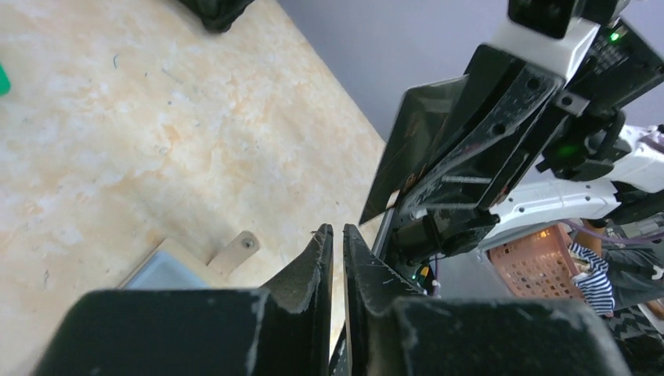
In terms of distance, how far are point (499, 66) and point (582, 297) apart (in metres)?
0.804

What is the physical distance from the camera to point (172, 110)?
34.6cm

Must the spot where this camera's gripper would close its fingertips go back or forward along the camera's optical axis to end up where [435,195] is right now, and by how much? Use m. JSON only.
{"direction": "forward", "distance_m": 0.081}

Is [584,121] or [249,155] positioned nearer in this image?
[584,121]

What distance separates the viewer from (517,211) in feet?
1.520

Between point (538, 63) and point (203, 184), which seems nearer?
point (538, 63)

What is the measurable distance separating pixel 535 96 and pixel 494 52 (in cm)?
4.1

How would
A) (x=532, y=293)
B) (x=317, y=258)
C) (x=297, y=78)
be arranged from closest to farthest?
1. (x=317, y=258)
2. (x=297, y=78)
3. (x=532, y=293)

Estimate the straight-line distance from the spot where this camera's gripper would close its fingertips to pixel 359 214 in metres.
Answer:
0.372

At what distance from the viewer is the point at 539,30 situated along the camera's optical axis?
0.213 metres

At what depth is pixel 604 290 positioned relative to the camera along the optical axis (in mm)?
747

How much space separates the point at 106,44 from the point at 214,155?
14.4cm

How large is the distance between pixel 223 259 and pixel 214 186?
8.2cm

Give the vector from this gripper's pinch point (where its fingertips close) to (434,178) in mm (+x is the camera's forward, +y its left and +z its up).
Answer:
(60, -60, 25)

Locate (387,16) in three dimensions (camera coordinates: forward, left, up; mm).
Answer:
(677, -100, 344)

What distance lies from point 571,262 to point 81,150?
0.905 meters

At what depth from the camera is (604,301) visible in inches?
29.50

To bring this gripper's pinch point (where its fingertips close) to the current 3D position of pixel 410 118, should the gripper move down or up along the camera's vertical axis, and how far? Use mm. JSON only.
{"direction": "up", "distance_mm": 68}

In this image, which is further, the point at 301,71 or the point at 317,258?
the point at 301,71

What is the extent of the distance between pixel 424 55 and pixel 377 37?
0.104 meters

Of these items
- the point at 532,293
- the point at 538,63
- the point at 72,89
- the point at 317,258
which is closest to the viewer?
the point at 317,258

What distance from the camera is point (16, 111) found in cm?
24.1

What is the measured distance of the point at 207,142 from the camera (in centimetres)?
36.0

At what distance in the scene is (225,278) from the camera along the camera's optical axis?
30.3cm

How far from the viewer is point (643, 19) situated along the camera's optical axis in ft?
1.691

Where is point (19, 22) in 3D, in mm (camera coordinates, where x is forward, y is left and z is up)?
(273, 258, 134)

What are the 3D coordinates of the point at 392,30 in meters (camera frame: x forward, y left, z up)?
(0.687, -0.112, 0.321)
